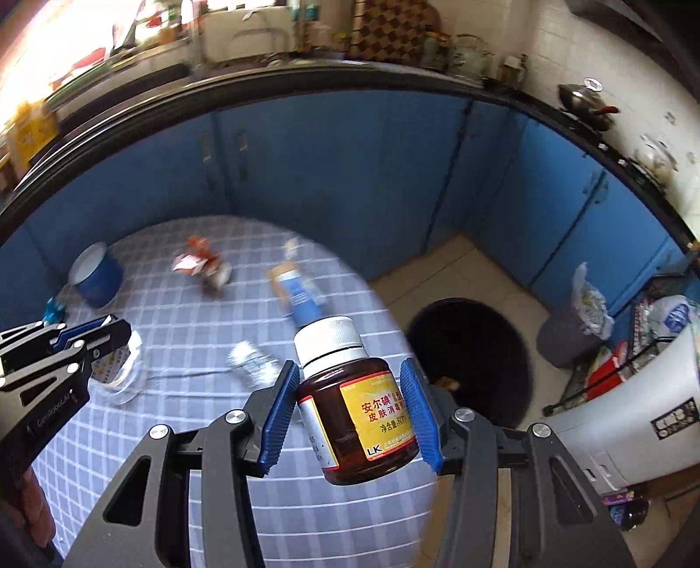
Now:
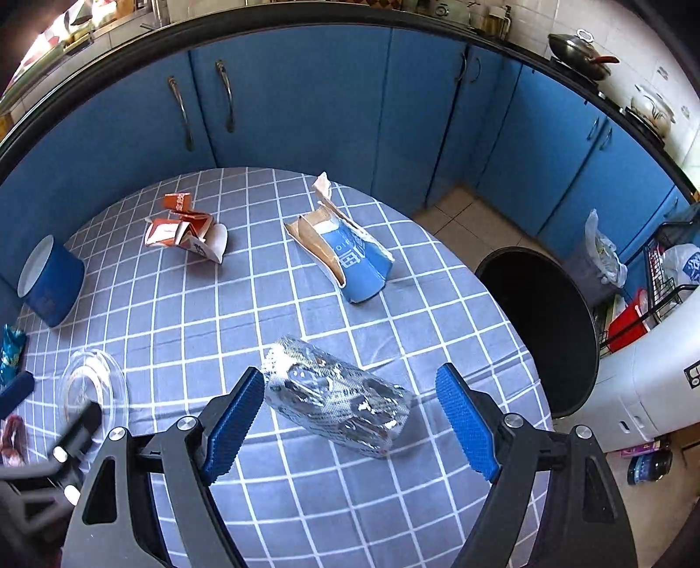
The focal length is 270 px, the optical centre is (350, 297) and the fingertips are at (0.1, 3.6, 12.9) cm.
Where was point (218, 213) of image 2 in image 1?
[226, 253]
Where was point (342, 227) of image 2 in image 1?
[300, 277]
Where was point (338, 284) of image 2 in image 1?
[290, 313]
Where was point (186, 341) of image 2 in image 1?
[193, 335]
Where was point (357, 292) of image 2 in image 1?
[301, 320]
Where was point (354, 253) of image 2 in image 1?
[305, 294]
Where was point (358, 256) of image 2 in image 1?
[307, 297]
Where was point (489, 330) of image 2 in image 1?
[392, 357]
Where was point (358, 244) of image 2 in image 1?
[308, 289]
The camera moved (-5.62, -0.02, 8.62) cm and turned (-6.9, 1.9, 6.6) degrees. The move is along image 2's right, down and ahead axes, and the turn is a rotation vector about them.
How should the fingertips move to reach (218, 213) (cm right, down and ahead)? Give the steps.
Match in image 1: (226, 253)
Lens distortion: too large to triangulate
Depth by eye ≈ 19.8 cm
Right of the camera ≈ -11.0 cm
Down from the camera ≈ -7.0 cm
From the fingertips = (right, down, depth) - fingertips = (-11.0, -7.0, 19.8) - (0.1, 3.6, 12.9) = (-11.1, -10.6, 6.9) cm
Between the fingers? no
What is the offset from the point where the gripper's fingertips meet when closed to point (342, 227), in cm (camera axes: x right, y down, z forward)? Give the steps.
Match in image 1: (300, 277)
Lens distortion: small
Without the rotation = (300, 277) rotated by (6.9, -1.9, -6.6) degrees = (286, 250)
Shift in x = 286 - 342 = -56 px
Pixels from centre = 286 - 350 = -64 px
Depth = (focal length × move right - pixels from centre × move ahead) / shift = (270 × (-5.62) - (-64) × 8.62) / (-56) = (-1517.4 - (-551.68)) / (-56) = -965.72 / (-56) = 17.2 cm
Right of the camera = (x - centre x) × depth / focal length = (342 - 350) × 17.2 / 270 = -0.5 cm
Down from the camera = (y - centre y) × depth / focal length = (227 - 297) × 17.2 / 270 = -4.5 cm
From the fingertips = (right, down, depth) - fingertips = (-0.5, -4.5, 17.2) - (0.1, 3.6, 12.9) = (-0.6, -8.1, 4.3) cm
Between the fingers? no
